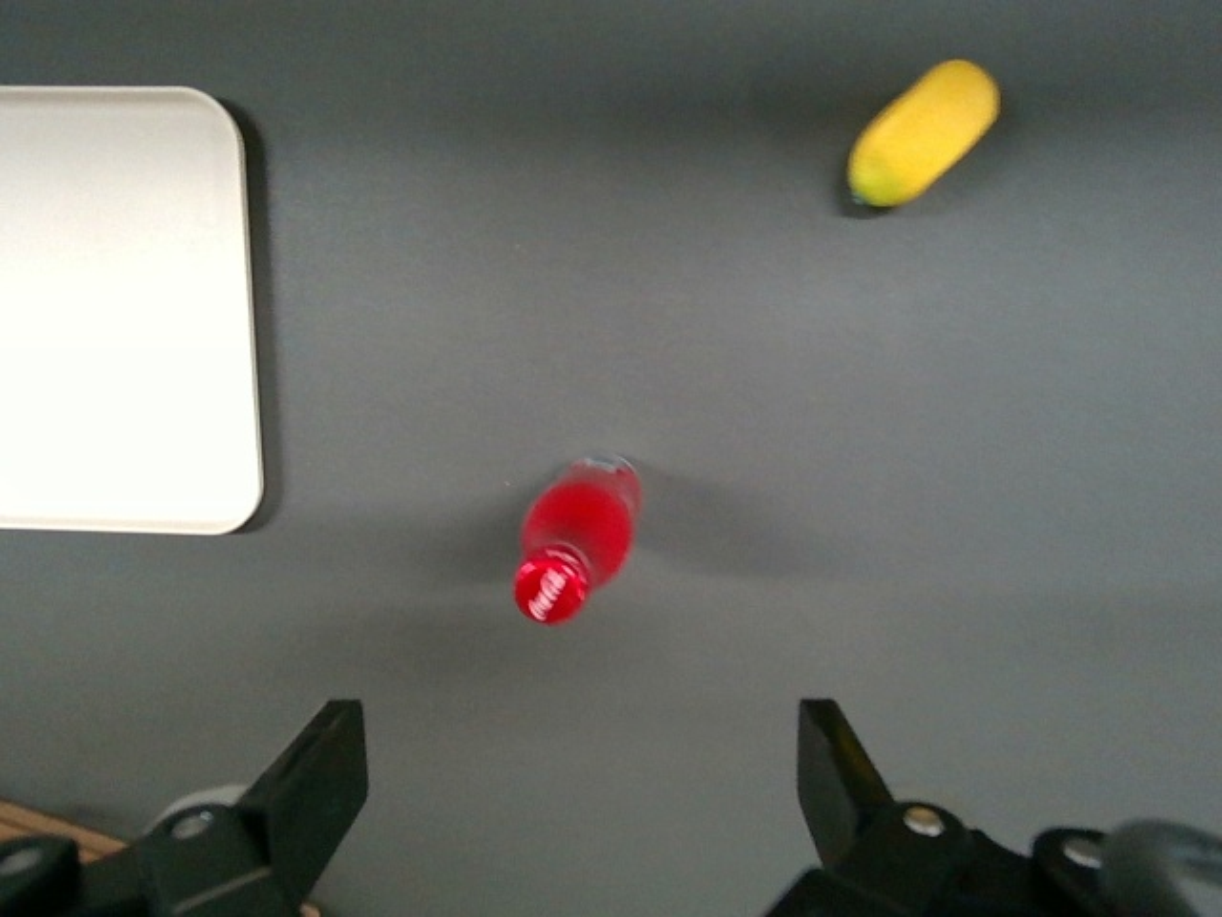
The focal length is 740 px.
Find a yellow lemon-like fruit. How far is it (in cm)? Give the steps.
Pixel: (936, 123)
Edges: (892, 101), (950, 167)
Size in the image = √((950 − 892)² + (167 − 101)²) = 88 px
Real size ≈ 4.6 cm
Distance from the camera = focal length × real size ÷ size in the image = 740 × 4.6 ÷ 88 = 38.7 cm
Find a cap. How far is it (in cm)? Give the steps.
Pixel: (554, 577)
Edges: (552, 549), (552, 623)
Size in the image = 623 − 549 = 74 px
Real size ≈ 2.8 cm
Distance from the camera = focal length × real size ÷ size in the image = 740 × 2.8 ÷ 74 = 28.0 cm
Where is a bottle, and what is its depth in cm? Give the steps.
Pixel: (579, 524)
Edges: (537, 499), (614, 576)
Size in the image = √((614 − 537)² + (576 − 499)²) = 109 px
Real size ≈ 5.0 cm
Distance from the camera = focal length × real size ÷ size in the image = 740 × 5.0 ÷ 109 = 33.9 cm
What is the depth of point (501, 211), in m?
0.433
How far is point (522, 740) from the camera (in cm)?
48.4
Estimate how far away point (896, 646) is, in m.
0.462
